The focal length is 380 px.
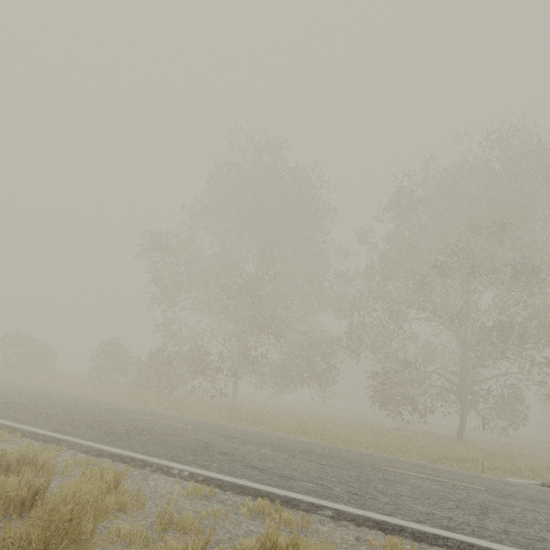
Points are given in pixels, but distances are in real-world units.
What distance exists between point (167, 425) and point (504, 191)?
1995cm

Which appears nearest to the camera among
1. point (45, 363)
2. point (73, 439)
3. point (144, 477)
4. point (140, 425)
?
point (144, 477)

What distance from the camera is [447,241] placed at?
1741 centimetres

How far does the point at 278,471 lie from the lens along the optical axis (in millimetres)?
6838

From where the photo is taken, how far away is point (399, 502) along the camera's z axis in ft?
18.9

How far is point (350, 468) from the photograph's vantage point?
7843mm

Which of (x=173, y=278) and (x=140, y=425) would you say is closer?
(x=140, y=425)

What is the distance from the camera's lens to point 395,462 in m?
9.74

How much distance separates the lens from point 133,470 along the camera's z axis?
6.37m

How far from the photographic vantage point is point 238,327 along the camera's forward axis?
2126 centimetres

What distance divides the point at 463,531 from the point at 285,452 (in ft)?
14.9

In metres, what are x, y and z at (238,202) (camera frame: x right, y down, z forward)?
(-2.26, -4.68, 25.34)

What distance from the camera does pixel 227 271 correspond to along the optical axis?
2614 centimetres

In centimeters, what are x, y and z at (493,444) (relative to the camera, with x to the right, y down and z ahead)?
(1428, 1106, 2316)

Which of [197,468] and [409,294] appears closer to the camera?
[197,468]

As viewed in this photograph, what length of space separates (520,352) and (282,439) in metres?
13.5

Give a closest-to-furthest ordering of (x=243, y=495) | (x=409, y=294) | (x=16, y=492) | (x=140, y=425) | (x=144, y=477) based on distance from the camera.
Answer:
1. (x=16, y=492)
2. (x=243, y=495)
3. (x=144, y=477)
4. (x=140, y=425)
5. (x=409, y=294)

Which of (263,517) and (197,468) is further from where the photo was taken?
(197,468)

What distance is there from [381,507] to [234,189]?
23.8 meters

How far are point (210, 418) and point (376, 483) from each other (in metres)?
11.0

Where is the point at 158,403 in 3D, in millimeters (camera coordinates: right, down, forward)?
(-5362, 6053, 18301)

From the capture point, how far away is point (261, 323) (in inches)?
836
